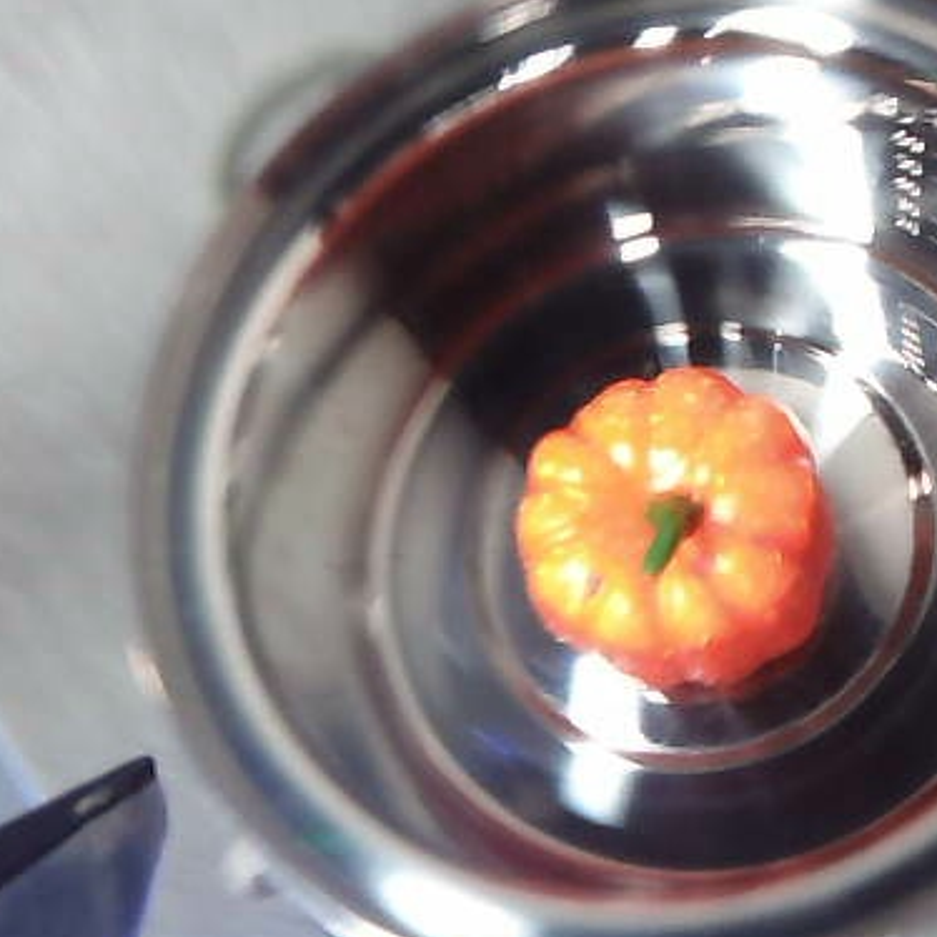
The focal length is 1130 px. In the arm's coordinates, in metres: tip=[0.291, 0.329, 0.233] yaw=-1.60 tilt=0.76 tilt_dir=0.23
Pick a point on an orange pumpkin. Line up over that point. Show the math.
Orange pumpkin: at (675, 532)
Spot straight below the gripper: (669, 868)
Error right in the image: about 0.001 m
Error up in the image: about 0.076 m
Image right, in the arm's axes = (cos(yaw), sin(yaw)) = (cos(-1.60), sin(-1.60)) = (-0.029, -1.000)
Image up, in the arm's axes = (-sin(yaw), cos(yaw)) = (1.000, -0.029)
Move = error right * image right + error up * image up = 0.001 * (-0.029, -1.000) + 0.076 * (1.000, -0.029) = (0.076, -0.003) m
Target = tip + move = (0.291, 0.329) + (0.076, -0.003) = (0.367, 0.326) m
Distance to move = sqrt(0.076^2 + (-0.003)^2) = 0.076 m
Lined up to begin with (within 0.02 m)? 0.076 >= 0.02, so no
